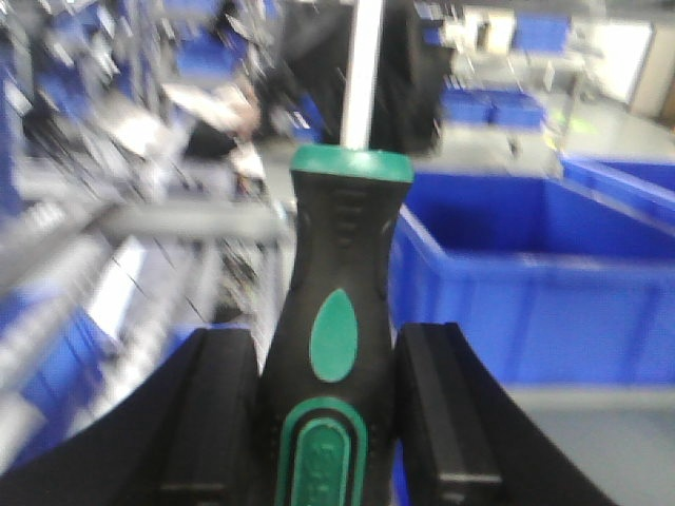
Need depth of point (x=379, y=352) from the camera.
[a] 0.051 m [b] 0.102 m [c] 0.025 m
Answer:
b
Pick the farther one: point (x=641, y=161) or point (x=78, y=242).
[a] point (x=78, y=242) [b] point (x=641, y=161)
Answer:
b
distance camera point (x=606, y=224)
[a] 1.181 m [b] 0.773 m
Answer:
b
From this vantage point, how far off is point (x=170, y=376)?
[a] 0.129 m [b] 0.090 m
Answer:
b
What depth would a depth sensor at the camera report for point (x=342, y=277)?
[a] 0.104 m [b] 0.176 m
Answer:
a
